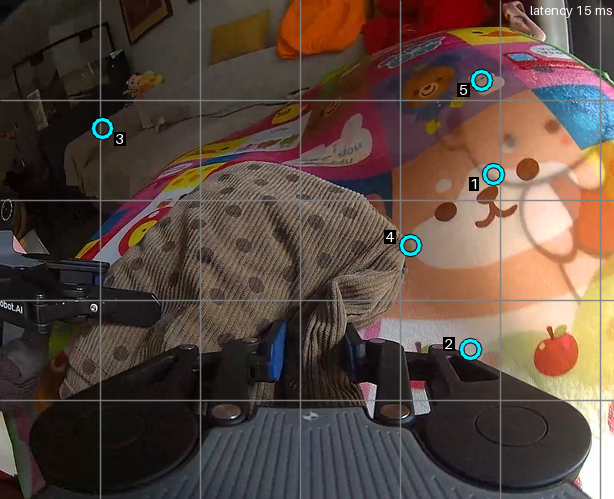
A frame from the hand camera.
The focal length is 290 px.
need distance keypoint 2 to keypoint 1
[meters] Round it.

Around 0.15 m.

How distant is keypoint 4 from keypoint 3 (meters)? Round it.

I'd say 2.29 m.

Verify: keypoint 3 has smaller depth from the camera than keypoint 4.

no

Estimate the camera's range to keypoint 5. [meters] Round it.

Its depth is about 0.24 m.

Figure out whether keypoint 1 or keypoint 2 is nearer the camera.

Keypoint 2 sits closer.

